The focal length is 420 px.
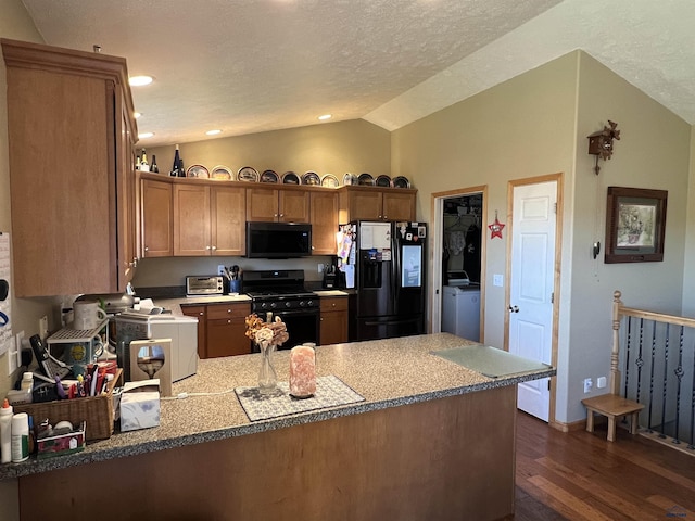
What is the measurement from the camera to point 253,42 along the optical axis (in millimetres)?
2457

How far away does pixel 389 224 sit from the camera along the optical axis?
5109mm

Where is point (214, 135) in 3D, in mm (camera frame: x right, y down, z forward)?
(-1512, -1425, 4773)

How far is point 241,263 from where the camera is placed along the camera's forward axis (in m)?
5.20

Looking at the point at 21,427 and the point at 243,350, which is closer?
the point at 21,427

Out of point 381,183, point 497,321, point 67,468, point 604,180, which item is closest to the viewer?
point 67,468

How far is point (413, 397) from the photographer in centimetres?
179

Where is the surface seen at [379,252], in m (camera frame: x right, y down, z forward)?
(0.39, -0.10, 5.08)

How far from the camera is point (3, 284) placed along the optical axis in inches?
53.9

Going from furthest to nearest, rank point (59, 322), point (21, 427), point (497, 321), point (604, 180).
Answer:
point (497, 321) → point (604, 180) → point (59, 322) → point (21, 427)

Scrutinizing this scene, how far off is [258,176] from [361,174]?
4.71 ft

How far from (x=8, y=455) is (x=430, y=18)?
10.2 feet

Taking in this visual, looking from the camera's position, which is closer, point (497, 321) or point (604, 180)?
point (604, 180)

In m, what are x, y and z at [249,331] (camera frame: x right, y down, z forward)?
(-0.42, 0.30, 1.78)

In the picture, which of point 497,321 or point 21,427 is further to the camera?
point 497,321

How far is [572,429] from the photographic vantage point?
3.54m

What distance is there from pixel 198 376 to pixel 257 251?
2998 millimetres

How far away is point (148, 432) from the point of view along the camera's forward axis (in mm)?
1438

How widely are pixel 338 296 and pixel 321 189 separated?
53.9 inches

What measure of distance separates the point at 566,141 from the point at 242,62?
2.60 m

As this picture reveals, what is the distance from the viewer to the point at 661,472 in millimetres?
2920

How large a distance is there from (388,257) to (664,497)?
3263 millimetres

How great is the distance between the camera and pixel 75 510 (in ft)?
4.89
